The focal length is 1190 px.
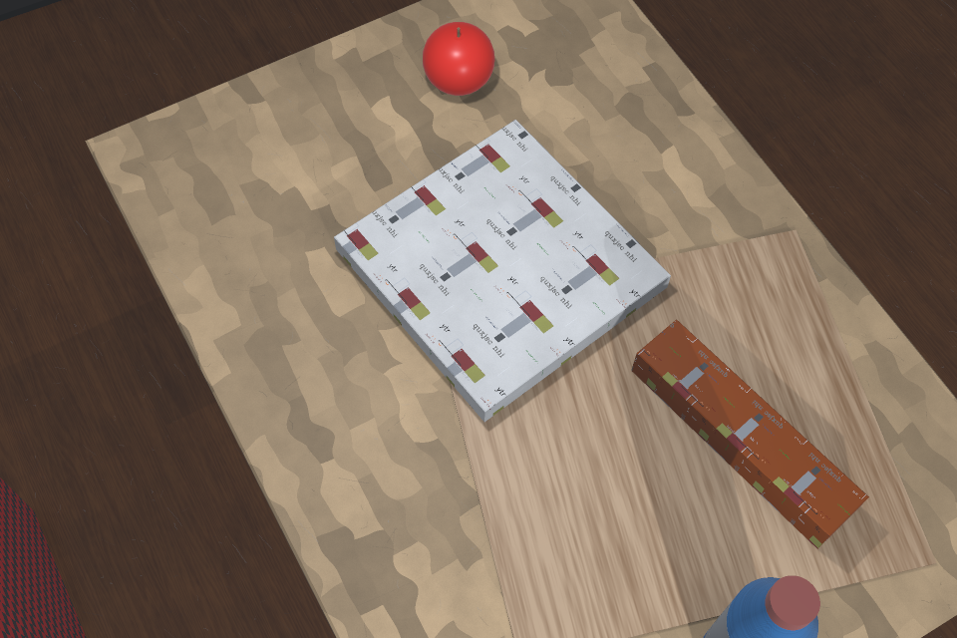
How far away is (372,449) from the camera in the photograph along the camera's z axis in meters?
0.928

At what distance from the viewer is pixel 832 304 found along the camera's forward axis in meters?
0.993

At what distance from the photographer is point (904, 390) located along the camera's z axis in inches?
37.72

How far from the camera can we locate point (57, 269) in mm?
1772

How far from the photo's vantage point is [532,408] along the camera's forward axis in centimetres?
94.4

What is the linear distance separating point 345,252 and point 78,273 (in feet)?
3.020

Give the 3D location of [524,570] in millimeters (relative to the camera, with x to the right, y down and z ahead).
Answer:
(34, 187, 883)

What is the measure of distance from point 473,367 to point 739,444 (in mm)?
212

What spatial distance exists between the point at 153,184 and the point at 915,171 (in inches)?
50.78

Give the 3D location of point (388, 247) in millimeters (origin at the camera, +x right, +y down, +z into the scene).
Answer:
(-75, -59, 984)

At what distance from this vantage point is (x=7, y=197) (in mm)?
1829

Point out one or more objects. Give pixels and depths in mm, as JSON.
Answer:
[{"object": "box", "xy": [500, 267], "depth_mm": 977}]

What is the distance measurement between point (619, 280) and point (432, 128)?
233mm

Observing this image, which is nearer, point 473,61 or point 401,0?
point 473,61

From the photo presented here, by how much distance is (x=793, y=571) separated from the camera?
0.886m

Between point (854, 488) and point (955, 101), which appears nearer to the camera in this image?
point (854, 488)

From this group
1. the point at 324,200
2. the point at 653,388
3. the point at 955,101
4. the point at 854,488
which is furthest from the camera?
the point at 955,101

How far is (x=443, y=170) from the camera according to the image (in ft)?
3.347
